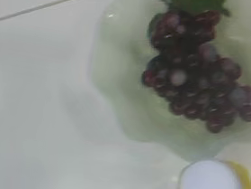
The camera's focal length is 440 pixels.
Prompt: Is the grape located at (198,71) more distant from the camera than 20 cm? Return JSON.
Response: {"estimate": true}

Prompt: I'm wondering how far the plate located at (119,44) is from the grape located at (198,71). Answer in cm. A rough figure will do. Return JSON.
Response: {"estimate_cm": 11}

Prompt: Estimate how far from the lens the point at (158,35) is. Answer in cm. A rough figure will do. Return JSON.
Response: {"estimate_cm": 48}

